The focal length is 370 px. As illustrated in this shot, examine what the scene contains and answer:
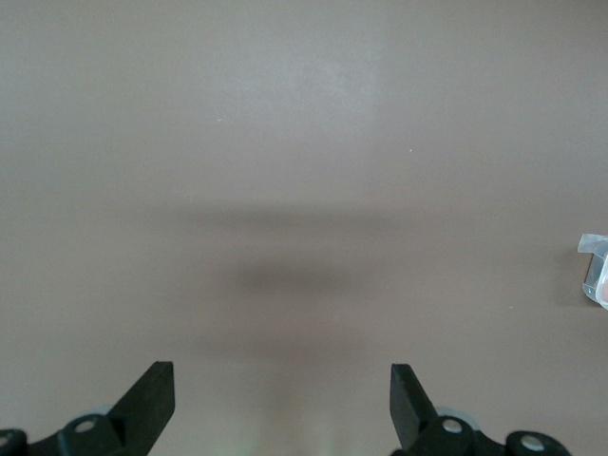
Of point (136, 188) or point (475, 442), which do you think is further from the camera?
point (136, 188)

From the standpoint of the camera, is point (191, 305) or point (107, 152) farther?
point (191, 305)

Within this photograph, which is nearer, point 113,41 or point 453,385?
point 113,41

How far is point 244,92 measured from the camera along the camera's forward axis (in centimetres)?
50.8

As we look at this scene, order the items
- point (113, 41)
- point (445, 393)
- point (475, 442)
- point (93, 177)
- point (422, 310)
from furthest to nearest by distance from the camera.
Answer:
point (445, 393), point (422, 310), point (93, 177), point (113, 41), point (475, 442)

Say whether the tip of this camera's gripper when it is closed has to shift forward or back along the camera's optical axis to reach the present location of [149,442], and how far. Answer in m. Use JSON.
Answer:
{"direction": "back", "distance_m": 0.038}

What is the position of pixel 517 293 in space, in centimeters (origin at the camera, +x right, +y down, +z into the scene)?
(33.8, 9.8, 58.7)

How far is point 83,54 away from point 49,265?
1.026 ft

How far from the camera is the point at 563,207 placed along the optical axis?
556 millimetres

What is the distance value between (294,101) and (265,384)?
45.4 centimetres

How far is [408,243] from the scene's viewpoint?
564 mm

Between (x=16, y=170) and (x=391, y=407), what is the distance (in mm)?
606

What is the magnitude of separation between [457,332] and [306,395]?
0.27 metres

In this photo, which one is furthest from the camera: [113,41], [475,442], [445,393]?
[445,393]

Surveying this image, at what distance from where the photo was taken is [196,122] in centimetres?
51.6

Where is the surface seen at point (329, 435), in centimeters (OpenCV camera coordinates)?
(3.9, 35.8, 64.4)

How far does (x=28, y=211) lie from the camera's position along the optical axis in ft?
1.77

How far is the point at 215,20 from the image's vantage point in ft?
1.59

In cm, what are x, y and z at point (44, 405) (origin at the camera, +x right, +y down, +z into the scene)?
(-44.4, 29.2, 61.7)

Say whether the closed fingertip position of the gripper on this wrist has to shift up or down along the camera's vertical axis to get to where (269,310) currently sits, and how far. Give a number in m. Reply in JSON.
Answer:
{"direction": "down", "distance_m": 0.062}

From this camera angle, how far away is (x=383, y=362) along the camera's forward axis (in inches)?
24.06

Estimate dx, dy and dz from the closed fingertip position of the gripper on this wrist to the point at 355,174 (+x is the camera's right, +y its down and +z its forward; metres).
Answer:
(0.081, -0.147, 0.374)

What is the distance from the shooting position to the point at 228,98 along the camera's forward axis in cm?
51.0

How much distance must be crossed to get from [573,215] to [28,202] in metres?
0.82

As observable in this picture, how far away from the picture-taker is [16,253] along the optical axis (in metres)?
0.56

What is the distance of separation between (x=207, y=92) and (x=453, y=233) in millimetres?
415

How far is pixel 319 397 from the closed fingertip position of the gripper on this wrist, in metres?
0.51
